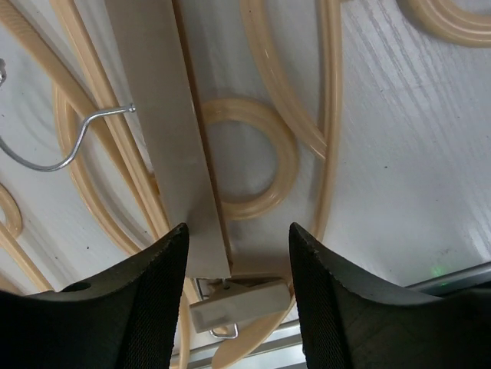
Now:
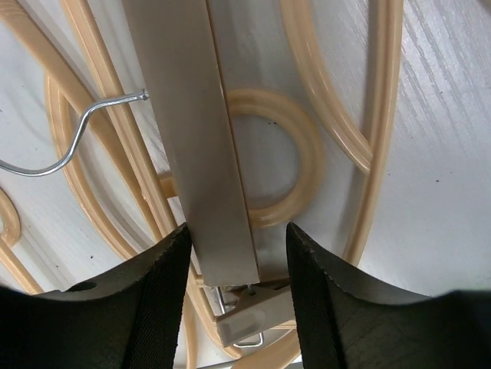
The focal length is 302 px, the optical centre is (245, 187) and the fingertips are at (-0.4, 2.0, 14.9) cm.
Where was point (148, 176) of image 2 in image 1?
[141, 174]
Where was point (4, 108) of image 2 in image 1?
[7, 113]
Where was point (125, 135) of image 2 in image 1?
[119, 138]
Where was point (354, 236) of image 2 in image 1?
[317, 218]
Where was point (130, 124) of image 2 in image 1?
[124, 128]
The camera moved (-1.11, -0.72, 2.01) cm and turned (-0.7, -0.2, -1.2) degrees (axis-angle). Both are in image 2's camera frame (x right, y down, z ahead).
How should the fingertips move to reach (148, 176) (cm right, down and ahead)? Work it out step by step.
Same point in image 1: (141, 174)
Lens distortion: small
Corrected for the turn = (141, 174) rotated by (0.7, 0.2, 1.2) degrees = (142, 168)
Disparity in y = 168 - 176 = -8 px, too small to triangulate
Estimated depth ≈ 14.1 cm
Right of the camera = (x - centre x) × depth / focal length = (148 - 245) × 14.1 / 302 = -4.5 cm
Down from the camera = (y - centre y) × depth / focal length = (176 - 187) × 14.1 / 302 = -0.5 cm
Offset = (right, down, depth) - fingertips = (-4.5, -0.5, 14.1) - (-0.4, 2.0, 14.9) = (-4.1, -2.5, -0.8) cm
Between the fingers? no
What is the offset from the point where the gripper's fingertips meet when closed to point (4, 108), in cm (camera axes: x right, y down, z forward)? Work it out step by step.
Same point in image 1: (7, 113)
Lens distortion: small, but there's too little parallax to triangulate reliably
Estimated depth ≈ 14.8 cm
Right of the camera ≈ -12.0 cm
Down from the camera ≈ -3.9 cm
Offset = (right, down, depth) - fingertips = (-12.0, -3.9, 14.8) - (-0.4, 2.0, 14.9) = (-11.6, -5.9, -0.1) cm
Between the fingers? no
